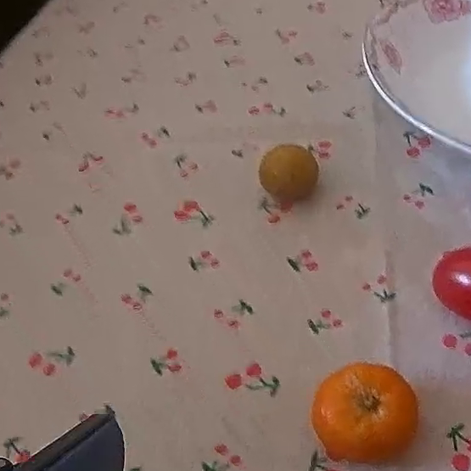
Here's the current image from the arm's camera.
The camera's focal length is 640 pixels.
Moving the cherry-print cloth at (x=83, y=246) away from the photo's centre by pulling: which side is the puller on, left or right?
=> left
If x were measured leftward from the right edge, which of the cherry-print cloth at (x=83, y=246) and the image centre would have the higher x, the object or the centre?
=> the object
